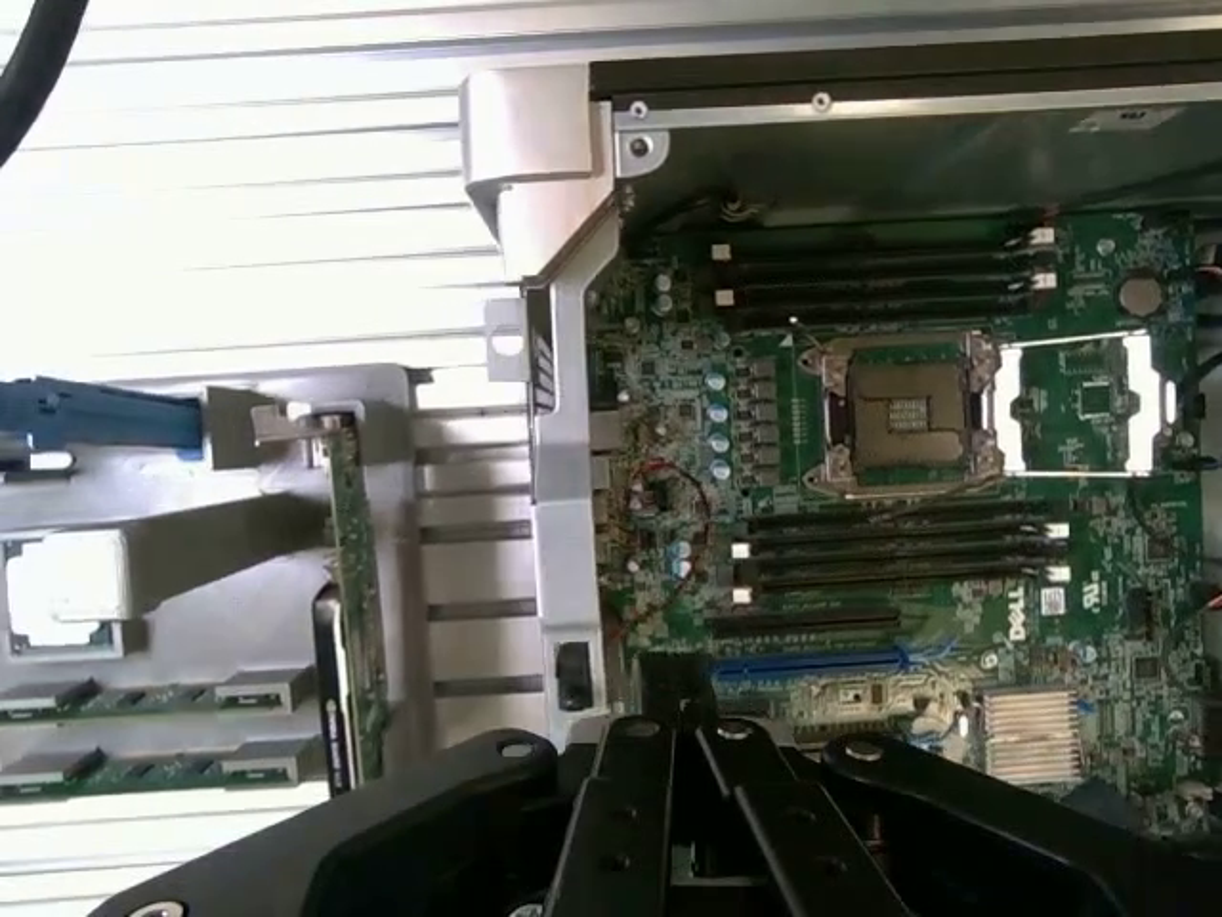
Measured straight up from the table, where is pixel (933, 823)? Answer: About 28.5 centimetres.
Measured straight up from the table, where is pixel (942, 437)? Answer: About 1.6 centimetres.
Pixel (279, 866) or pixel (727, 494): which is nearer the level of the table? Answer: Pixel (727, 494).
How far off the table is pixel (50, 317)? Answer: About 0.0 centimetres.
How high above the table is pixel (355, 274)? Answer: About 0.0 centimetres.
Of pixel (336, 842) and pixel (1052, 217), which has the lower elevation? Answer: Pixel (1052, 217).
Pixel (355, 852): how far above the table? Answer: About 29.5 centimetres.
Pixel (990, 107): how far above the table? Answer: About 16.5 centimetres.
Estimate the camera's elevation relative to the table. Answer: About 37.5 centimetres.
